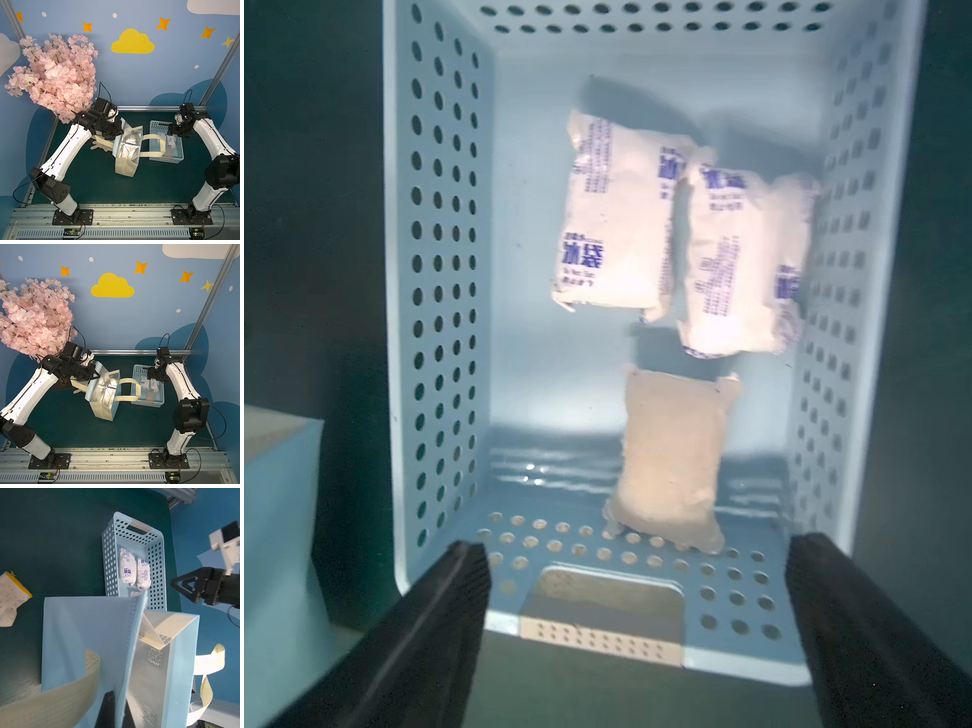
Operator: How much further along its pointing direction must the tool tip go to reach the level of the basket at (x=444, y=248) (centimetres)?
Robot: 16.0
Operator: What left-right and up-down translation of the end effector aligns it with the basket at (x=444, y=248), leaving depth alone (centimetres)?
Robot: left: 10.2, up: 2.3
